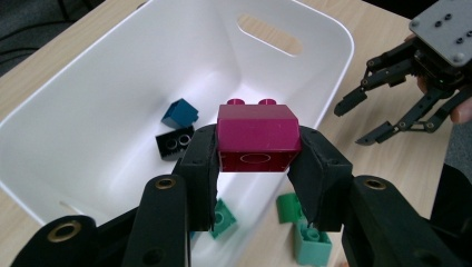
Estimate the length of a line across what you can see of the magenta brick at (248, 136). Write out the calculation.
Physical span ~ 3.2 cm
Edges: (217, 136), (300, 136)
Apparent span = 300 - 217 = 83 px
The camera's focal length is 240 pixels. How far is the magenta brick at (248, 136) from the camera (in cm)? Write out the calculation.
Depth = focal length * physical span / apparent span = 240 * 3.2 / 83 = 9.3 cm
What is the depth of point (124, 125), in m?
0.275
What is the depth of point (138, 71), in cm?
25.5
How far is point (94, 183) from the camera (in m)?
0.261
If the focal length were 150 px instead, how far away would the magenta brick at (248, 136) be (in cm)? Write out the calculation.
Depth = focal length * physical span / apparent span = 150 * 3.2 / 83 = 5.8 cm
